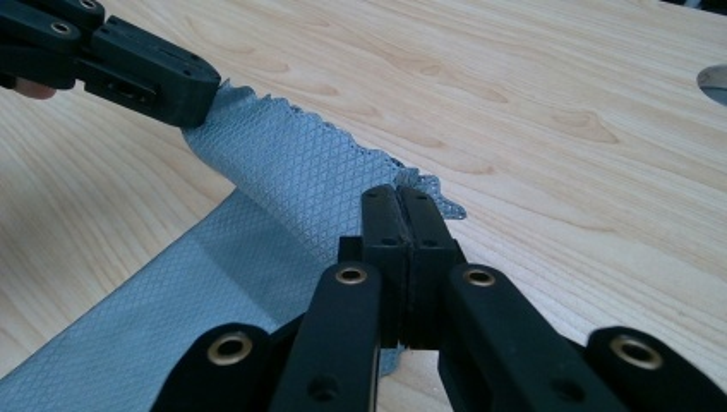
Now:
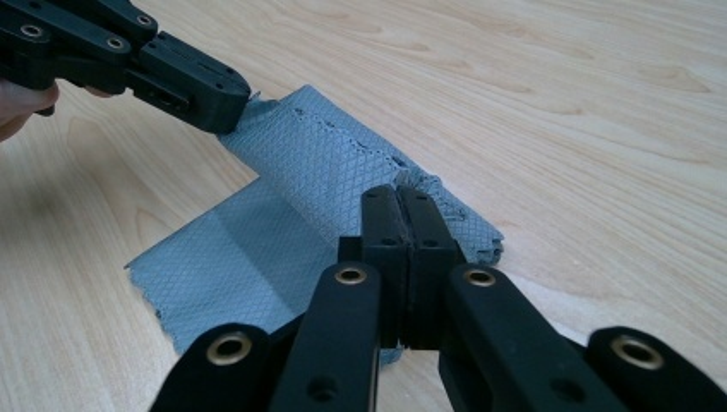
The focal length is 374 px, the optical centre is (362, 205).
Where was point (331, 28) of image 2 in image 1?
[234, 66]
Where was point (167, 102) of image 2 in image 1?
moved
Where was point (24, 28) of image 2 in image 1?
out of view
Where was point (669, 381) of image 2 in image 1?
on the gripper
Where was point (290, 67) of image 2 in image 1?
hidden
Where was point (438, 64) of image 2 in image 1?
[346, 112]
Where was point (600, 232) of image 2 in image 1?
hidden
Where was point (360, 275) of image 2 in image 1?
on the gripper
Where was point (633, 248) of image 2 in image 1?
hidden
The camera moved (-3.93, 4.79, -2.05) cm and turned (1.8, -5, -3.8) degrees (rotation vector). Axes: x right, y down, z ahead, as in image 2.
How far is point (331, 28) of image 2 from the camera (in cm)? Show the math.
In image 1: (234, 66)
Lens distortion: small
Without the rotation = (234, 66) rotated by (-1.8, 5, 3.8) degrees = (279, 76)
Shift in x = 279 − 331 = -52 px
Pixels from centre = 279 − 362 = -83 px
Depth = (focal length × move right − pixels from centre × move ahead) ÷ shift = (374 × (-3.93) − (-83) × (-2.05)) ÷ (-52) = (-1469.82 − 170.15) ÷ (-52) = -1639.97 ÷ (-52) = 31.5 cm
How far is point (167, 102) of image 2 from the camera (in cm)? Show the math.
In image 1: it moved, so can't triangulate
Estimated depth ≈ 14.4 cm
